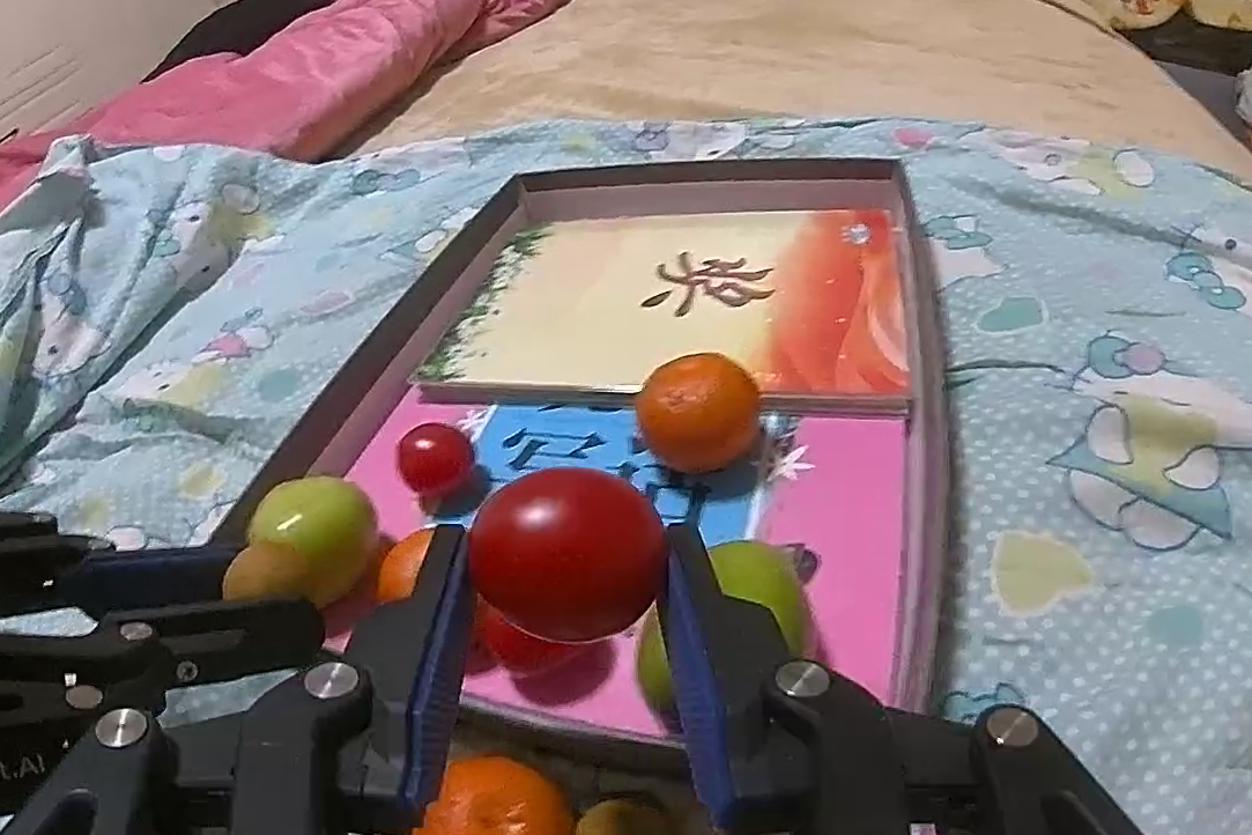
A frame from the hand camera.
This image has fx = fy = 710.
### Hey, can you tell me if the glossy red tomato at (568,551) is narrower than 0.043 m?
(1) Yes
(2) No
1

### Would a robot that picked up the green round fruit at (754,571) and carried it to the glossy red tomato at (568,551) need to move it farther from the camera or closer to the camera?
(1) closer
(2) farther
1

